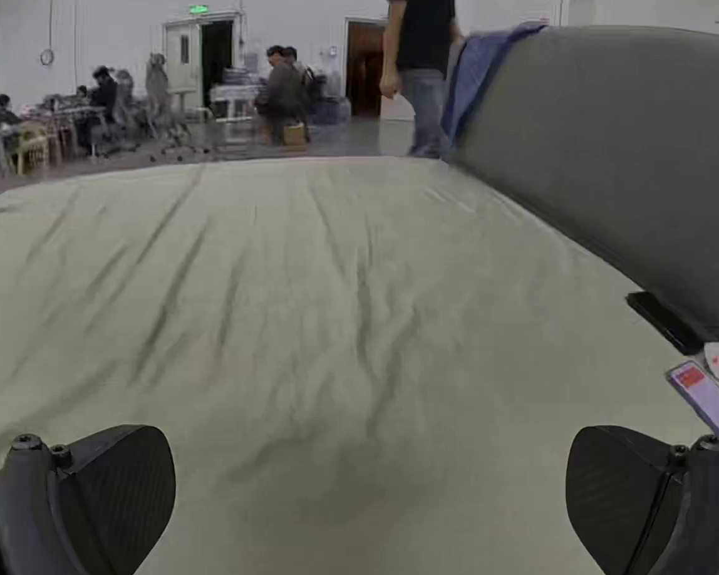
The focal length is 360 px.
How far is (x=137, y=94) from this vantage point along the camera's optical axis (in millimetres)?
4102

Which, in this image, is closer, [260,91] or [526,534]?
[526,534]

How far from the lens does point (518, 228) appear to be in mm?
766

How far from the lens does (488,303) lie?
51.2 cm

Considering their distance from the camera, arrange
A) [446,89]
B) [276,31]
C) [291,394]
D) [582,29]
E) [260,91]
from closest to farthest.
[291,394] < [582,29] < [446,89] < [260,91] < [276,31]

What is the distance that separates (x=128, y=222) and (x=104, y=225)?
0.065 m

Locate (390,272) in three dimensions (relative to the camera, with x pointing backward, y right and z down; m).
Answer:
(-0.576, 0.050, -0.024)

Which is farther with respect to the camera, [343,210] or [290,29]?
[290,29]

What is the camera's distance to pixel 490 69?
0.888 m

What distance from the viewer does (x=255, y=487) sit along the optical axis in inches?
10.54

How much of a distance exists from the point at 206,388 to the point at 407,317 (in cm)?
27.0

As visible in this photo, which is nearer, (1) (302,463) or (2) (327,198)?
(1) (302,463)

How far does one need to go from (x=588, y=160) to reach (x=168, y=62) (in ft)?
23.766

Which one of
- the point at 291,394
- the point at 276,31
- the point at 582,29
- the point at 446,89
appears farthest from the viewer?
the point at 276,31

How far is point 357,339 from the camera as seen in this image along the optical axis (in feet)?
1.440

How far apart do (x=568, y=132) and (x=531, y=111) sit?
0.493 ft

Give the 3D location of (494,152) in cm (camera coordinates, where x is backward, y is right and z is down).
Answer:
(-96.8, 40.5, -40.2)

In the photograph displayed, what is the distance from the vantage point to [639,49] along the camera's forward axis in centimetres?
43.0

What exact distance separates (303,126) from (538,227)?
3.420 meters

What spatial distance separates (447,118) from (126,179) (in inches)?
45.42

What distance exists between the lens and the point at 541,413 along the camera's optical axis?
1.109 feet

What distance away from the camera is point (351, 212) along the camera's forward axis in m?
0.793

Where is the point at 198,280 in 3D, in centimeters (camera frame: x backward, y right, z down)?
(-52.7, -25.5, -0.8)
